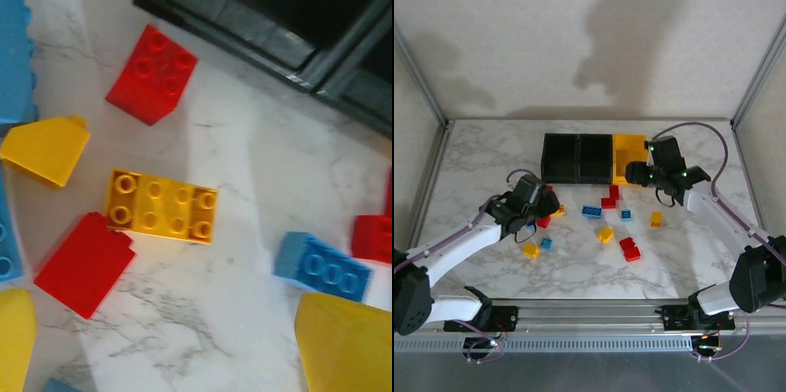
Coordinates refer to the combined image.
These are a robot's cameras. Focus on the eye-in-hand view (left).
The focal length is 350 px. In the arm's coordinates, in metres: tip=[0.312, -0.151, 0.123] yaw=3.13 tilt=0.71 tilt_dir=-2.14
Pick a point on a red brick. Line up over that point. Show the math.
Red brick: at (85, 263)
Spot straight below the gripper: (98, 273)
Gap right in the picture ≈ -0.006 m
Gap up in the picture ≈ 0.005 m
Picture right, in the arm's axes = (cos(yaw), sin(yaw)) = (cos(3.13), sin(3.13)) = (-1.000, 0.012)
Picture up, in the arm's axes = (-sin(yaw), cos(yaw)) = (-0.012, -1.000)
Move = gap right * picture right + gap up * picture up = -0.006 * (-1.000, 0.012) + 0.005 * (-0.012, -1.000) = (0.006, -0.005) m
New position = tip + move = (0.312, -0.151) + (0.006, -0.005) = (0.318, -0.156) m
Length of the move = sqrt(0.006^2 + (-0.005)^2) = 0.008 m
Lined up already (within 0.02 m)? 0.008 < 0.02, so yes
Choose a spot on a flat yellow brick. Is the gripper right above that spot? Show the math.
Flat yellow brick: at (161, 206)
Spot straight below the gripper: (98, 273)
Gap right in the picture ≈ 0.036 m
Gap up in the picture ≈ 0.032 m
Picture right, in the arm's axes = (cos(yaw), sin(yaw)) = (cos(3.13), sin(3.13)) = (-1.000, 0.012)
Picture up, in the arm's axes = (-sin(yaw), cos(yaw)) = (-0.012, -1.000)
Move = gap right * picture right + gap up * picture up = 0.036 * (-1.000, 0.012) + 0.032 * (-0.012, -1.000) = (-0.036, -0.032) m
New position = tip + move = (0.312, -0.151) + (-0.036, -0.032) = (0.276, -0.183) m
Length of the move = sqrt((-0.036)^2 + (-0.032)^2) = 0.048 m
Lined up (within 0.02 m)? 0.048 >= 0.02, so no
